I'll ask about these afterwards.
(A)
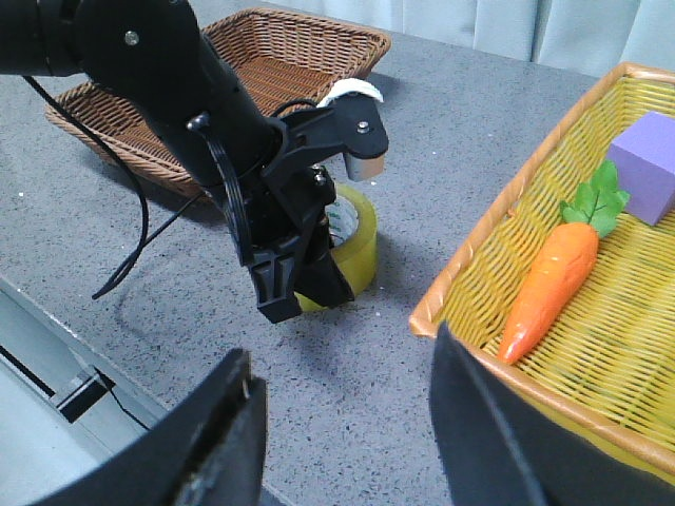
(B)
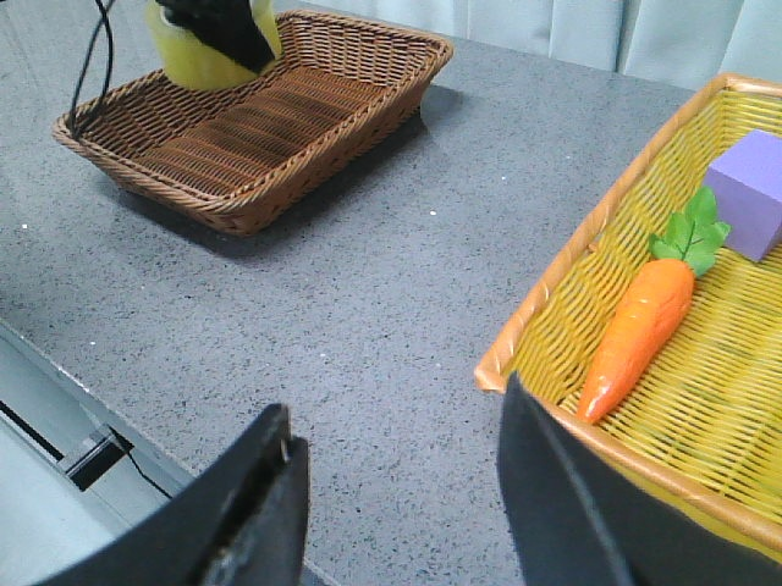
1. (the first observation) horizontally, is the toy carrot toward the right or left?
Right
